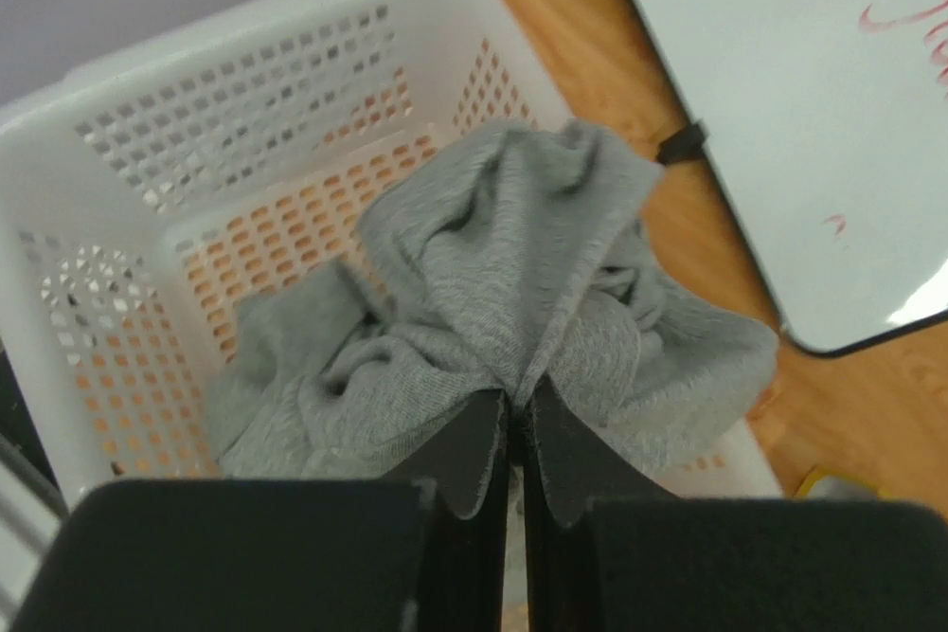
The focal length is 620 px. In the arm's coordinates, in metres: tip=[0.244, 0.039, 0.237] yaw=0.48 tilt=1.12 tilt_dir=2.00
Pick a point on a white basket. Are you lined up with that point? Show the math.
White basket: at (21, 191)
Going straight down, the gripper lands at: (476, 419)
Error right in the picture: about -0.215 m
Error up in the picture: about 0.093 m
Picture right, in the arm's axes = (cos(yaw), sin(yaw)) = (cos(0.48), sin(0.48)) = (0.887, 0.462)
Picture up, in the arm's axes = (-sin(yaw), cos(yaw)) = (-0.462, 0.887)
Move = error right * picture right + error up * picture up = -0.215 * (0.887, 0.462) + 0.093 * (-0.462, 0.887) = (-0.234, -0.017) m
New position = tip + move = (0.244, 0.039) + (-0.234, -0.017) = (0.010, 0.022) m
Length of the move = sqrt((-0.234)^2 + (-0.017)^2) = 0.235 m
Lined up (within 0.02 m)? 0.235 >= 0.02, so no
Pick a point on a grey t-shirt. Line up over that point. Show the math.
Grey t-shirt: at (520, 277)
Going straight down, the gripper lands at: (476, 419)
Error right in the picture: about -0.002 m
Error up in the picture: about 0.020 m
Picture right, in the arm's axes = (cos(yaw), sin(yaw)) = (cos(0.48), sin(0.48)) = (0.887, 0.462)
Picture up, in the arm's axes = (-sin(yaw), cos(yaw)) = (-0.462, 0.887)
Move = error right * picture right + error up * picture up = -0.002 * (0.887, 0.462) + 0.020 * (-0.462, 0.887) = (-0.011, 0.017) m
New position = tip + move = (0.244, 0.039) + (-0.011, 0.017) = (0.233, 0.056) m
Length of the move = sqrt((-0.011)^2 + 0.017^2) = 0.02025 m
Lined up to begin with (within 0.02 m)? 0.02025 >= 0.02, so no
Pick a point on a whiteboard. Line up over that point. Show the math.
Whiteboard: at (875, 120)
Going straight down, the gripper lands at: (476, 419)
Error right in the picture: about 0.221 m
Error up in the picture: about 0.170 m
Picture right, in the arm's axes = (cos(yaw), sin(yaw)) = (cos(0.48), sin(0.48)) = (0.887, 0.462)
Picture up, in the arm's axes = (-sin(yaw), cos(yaw)) = (-0.462, 0.887)
Move = error right * picture right + error up * picture up = 0.221 * (0.887, 0.462) + 0.170 * (-0.462, 0.887) = (0.117, 0.253) m
New position = tip + move = (0.244, 0.039) + (0.117, 0.253) = (0.361, 0.292) m
Length of the move = sqrt(0.117^2 + 0.253^2) = 0.279 m
Lined up to begin with (within 0.02 m)? 0.279 >= 0.02, so no
